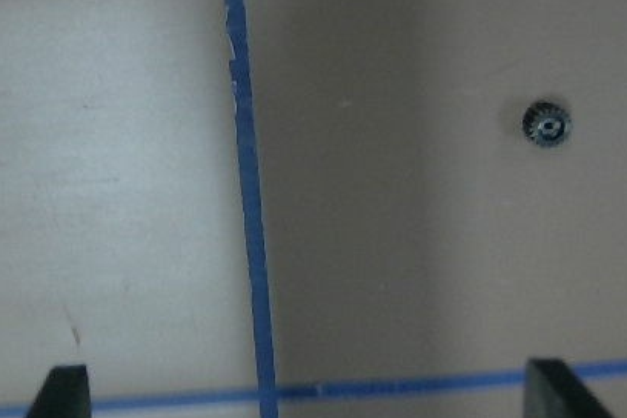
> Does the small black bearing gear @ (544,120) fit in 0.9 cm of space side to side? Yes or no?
No.
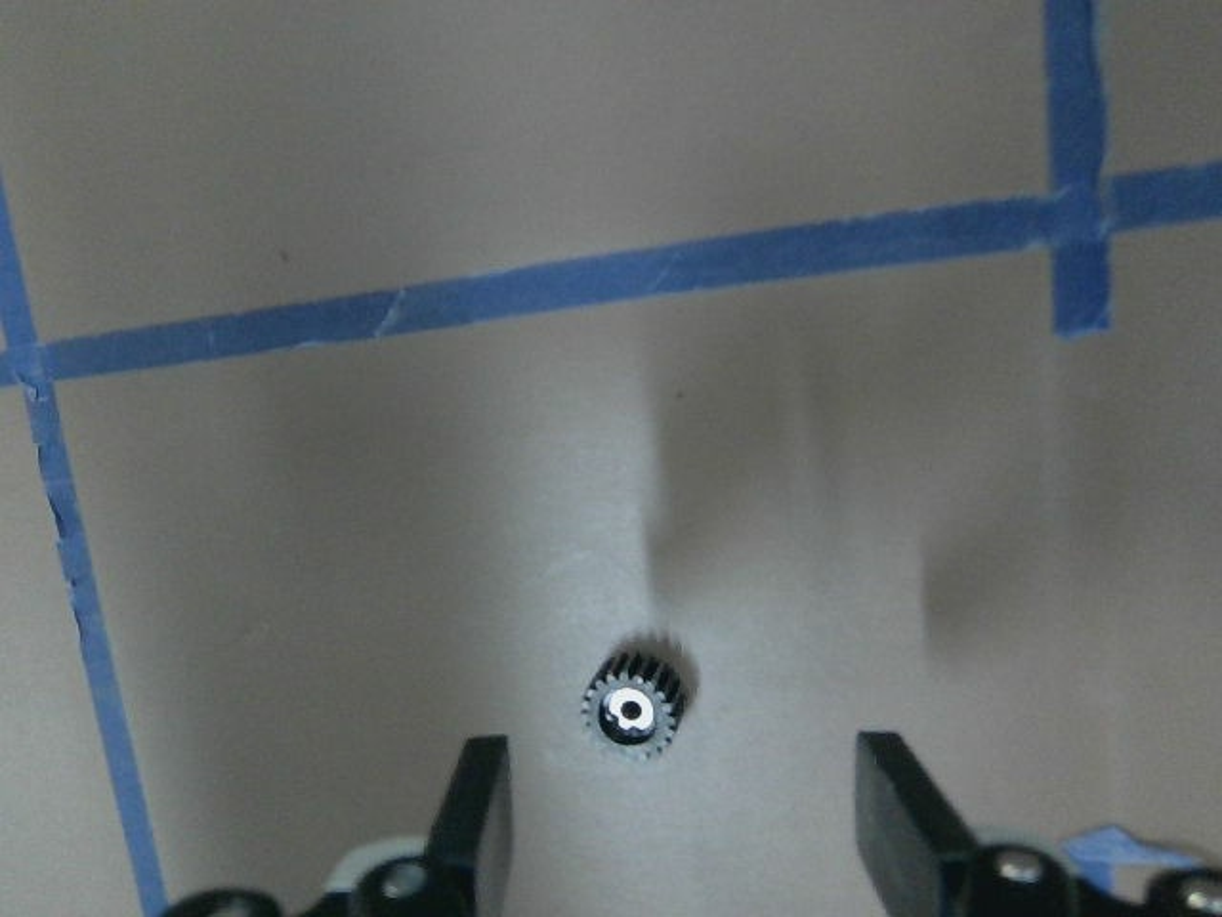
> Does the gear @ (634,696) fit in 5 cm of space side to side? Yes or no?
Yes.
